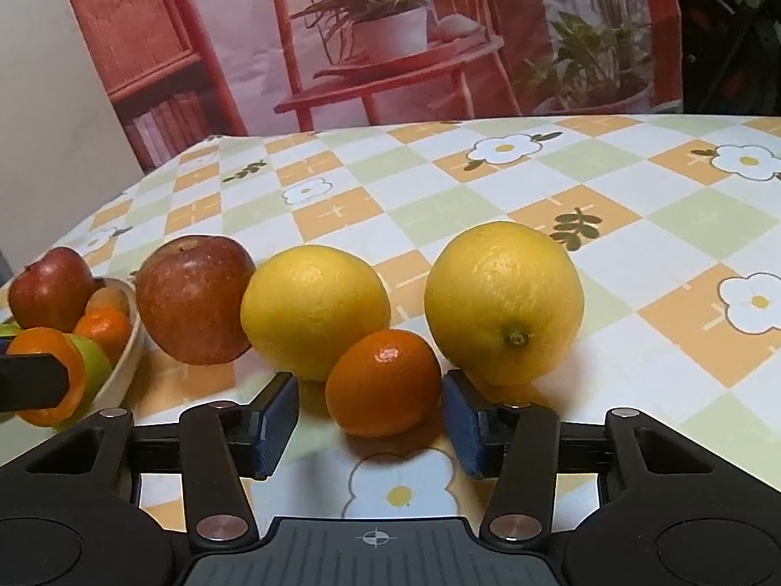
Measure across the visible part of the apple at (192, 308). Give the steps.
Physical size ≈ 6.0 cm
Edges: (189, 365), (197, 235)
Size in the image = √((197 − 189)² + (365 − 235)²) = 130 px
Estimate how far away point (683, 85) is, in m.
1.029
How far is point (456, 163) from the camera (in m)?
0.351
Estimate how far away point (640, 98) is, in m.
0.998
